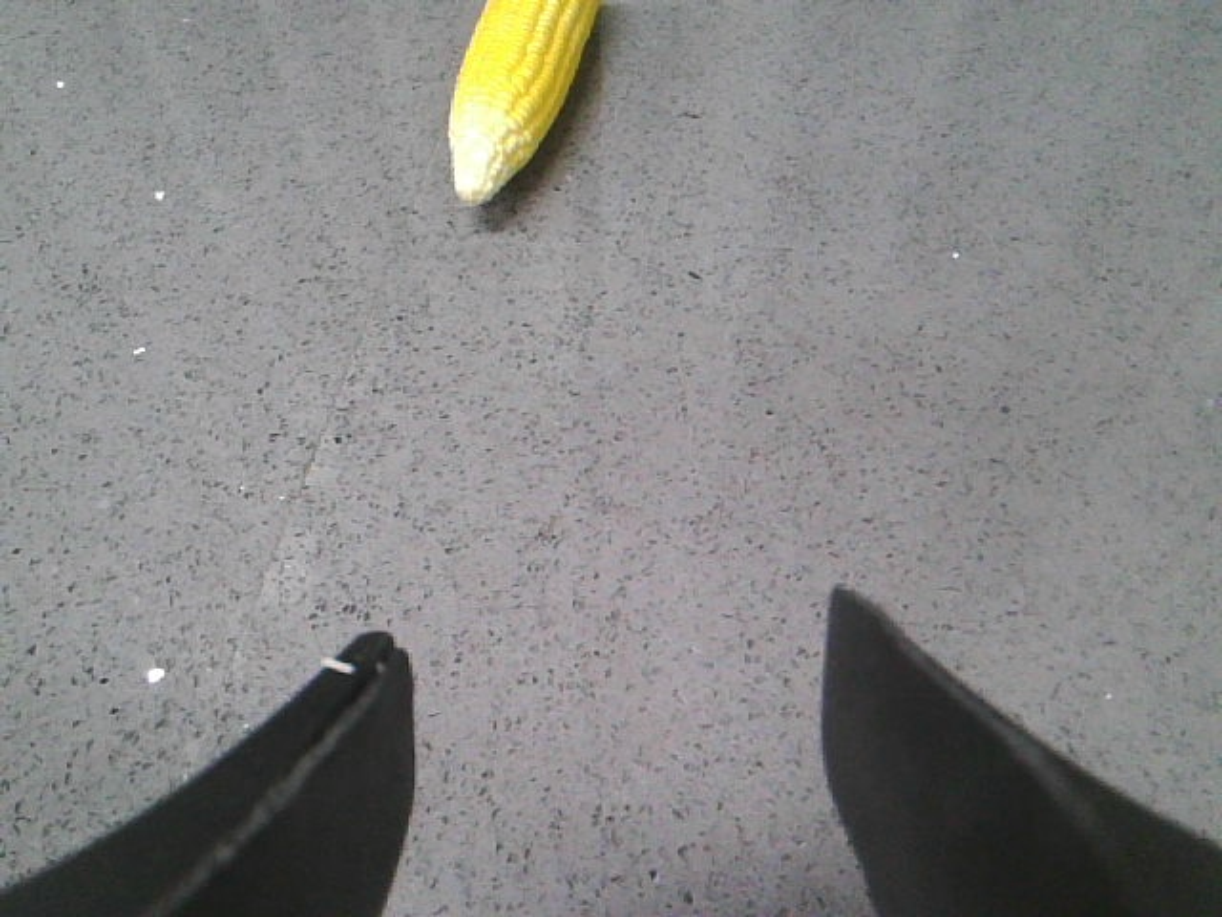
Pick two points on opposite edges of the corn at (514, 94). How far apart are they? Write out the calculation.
Real span ≈ 4.5 cm
Edges: (459, 72), (560, 112)
Span in the image = √((560 - 459)² + (112 - 72)²) = 109 px
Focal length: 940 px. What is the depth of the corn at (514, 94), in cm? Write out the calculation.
Depth = focal length · real span / span in the image = 940 · 4.5 / 109 = 38.8 cm
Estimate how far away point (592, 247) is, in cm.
38.5
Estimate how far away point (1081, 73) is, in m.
0.461
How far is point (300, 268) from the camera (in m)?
0.375
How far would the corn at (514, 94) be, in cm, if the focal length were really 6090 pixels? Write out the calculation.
Depth = focal length · real span / span in the image = 6090 · 4.5 / 109 = 251.4 cm
